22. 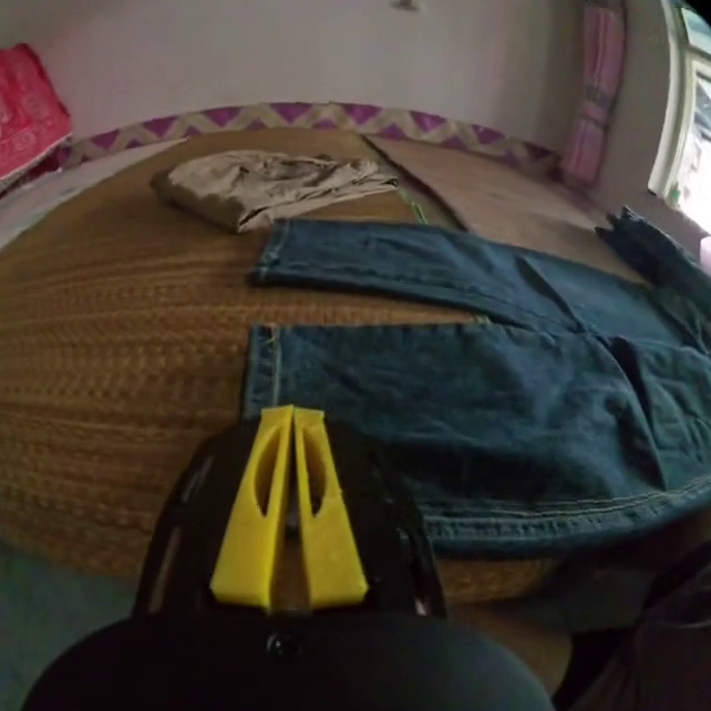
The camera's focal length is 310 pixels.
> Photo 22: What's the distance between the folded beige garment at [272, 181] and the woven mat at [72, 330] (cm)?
About 53 centimeters.
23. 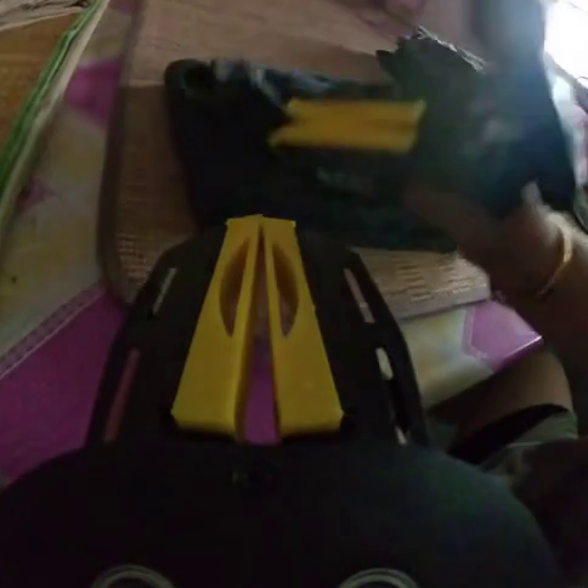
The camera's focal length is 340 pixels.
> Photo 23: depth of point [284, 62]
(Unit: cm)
About 64 centimeters.
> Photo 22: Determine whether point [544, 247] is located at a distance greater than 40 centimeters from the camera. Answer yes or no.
Yes.
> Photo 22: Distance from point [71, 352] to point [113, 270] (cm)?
About 19 centimeters.
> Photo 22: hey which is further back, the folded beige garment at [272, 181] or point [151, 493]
The folded beige garment at [272, 181].
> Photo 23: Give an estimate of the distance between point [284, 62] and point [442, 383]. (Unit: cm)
About 69 centimeters.
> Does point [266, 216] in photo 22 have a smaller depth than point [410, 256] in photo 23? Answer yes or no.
No.
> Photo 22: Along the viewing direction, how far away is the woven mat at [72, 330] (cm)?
About 28 centimeters.
